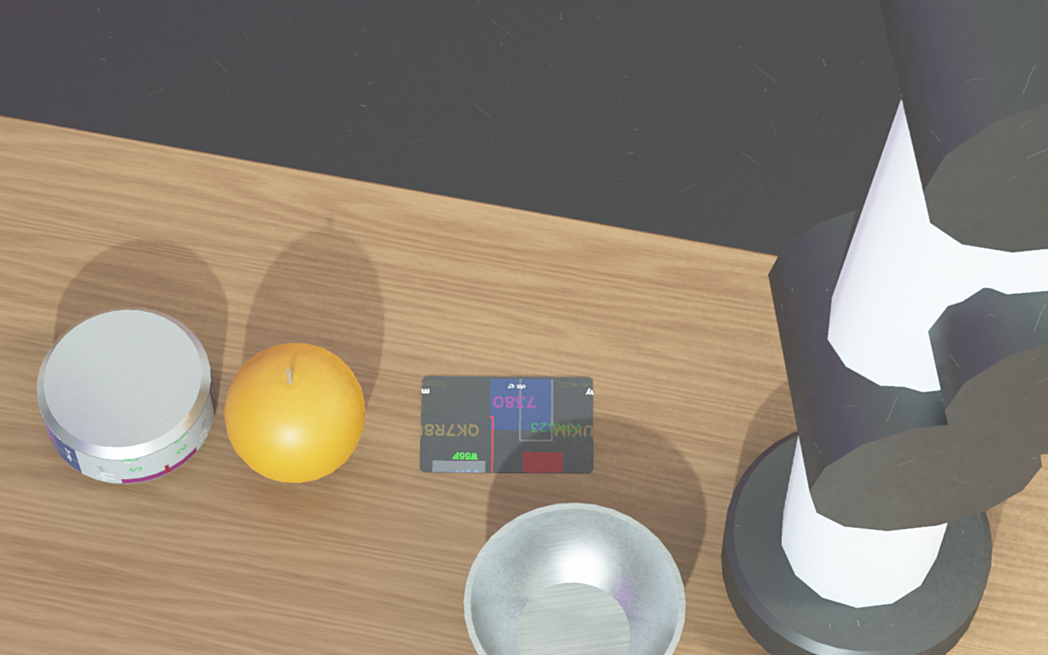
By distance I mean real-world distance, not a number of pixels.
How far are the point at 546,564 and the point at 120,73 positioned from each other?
107.6 centimetres

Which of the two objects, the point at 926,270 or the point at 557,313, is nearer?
the point at 926,270

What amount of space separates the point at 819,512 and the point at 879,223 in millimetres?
158

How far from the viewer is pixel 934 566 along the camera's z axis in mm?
1246

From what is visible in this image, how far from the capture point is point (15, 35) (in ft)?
7.39

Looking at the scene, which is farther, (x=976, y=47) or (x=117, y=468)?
(x=117, y=468)

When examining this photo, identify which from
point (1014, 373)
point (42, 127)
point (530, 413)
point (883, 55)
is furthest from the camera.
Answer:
point (883, 55)

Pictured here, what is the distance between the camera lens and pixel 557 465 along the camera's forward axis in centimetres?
131.0

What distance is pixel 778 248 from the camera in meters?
2.15

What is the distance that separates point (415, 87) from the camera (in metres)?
2.23

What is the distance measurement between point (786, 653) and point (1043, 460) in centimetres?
17.4

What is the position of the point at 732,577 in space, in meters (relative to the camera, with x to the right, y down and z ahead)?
(0.098, 0.118, 1.250)

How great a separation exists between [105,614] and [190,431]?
0.317 ft

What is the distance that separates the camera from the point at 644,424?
1323mm

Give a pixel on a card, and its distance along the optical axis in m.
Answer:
(507, 425), 1.322 m

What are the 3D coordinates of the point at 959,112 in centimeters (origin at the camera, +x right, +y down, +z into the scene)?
(14.4, -7.1, 87.3)

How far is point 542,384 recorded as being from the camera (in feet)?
4.37

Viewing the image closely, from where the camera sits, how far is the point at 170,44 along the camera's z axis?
7.379 feet
